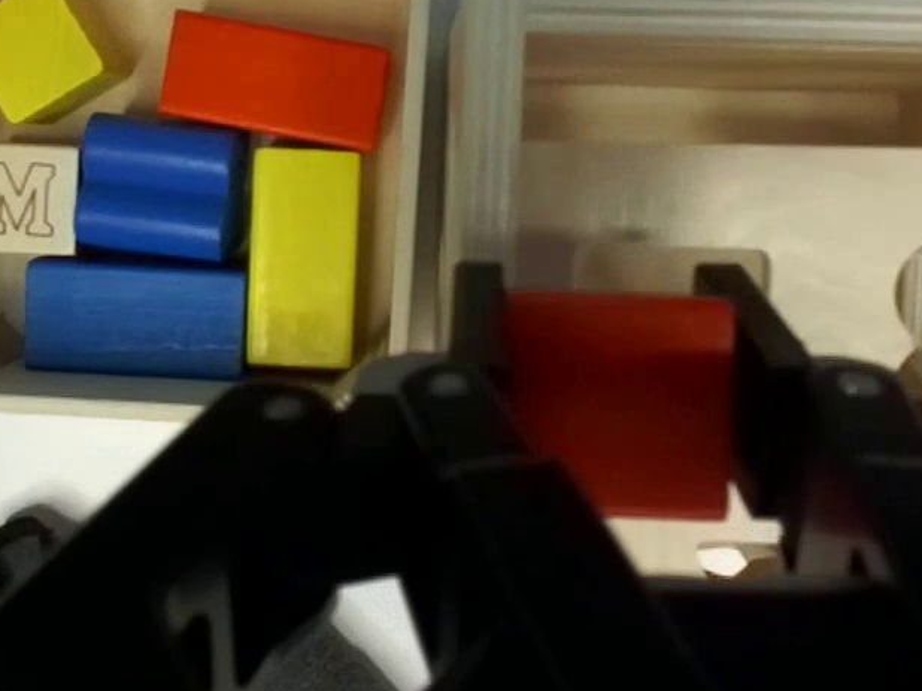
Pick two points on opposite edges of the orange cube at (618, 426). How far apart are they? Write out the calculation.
Physical size ≈ 3.0 cm
Edges: (618, 294), (618, 518)
Apparent size = 518 - 294 = 224 px
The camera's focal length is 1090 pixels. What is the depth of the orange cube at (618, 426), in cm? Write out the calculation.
Distance = focal length * physical size / apparent size = 1090 * 3.0 / 224 = 14.6 cm
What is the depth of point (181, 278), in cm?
29.8
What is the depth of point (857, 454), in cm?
11.1
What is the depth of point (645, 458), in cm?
14.8
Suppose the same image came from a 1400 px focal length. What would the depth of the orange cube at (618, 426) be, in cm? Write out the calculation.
Distance = focal length * physical size / apparent size = 1400 * 3.0 / 224 = 18.8 cm
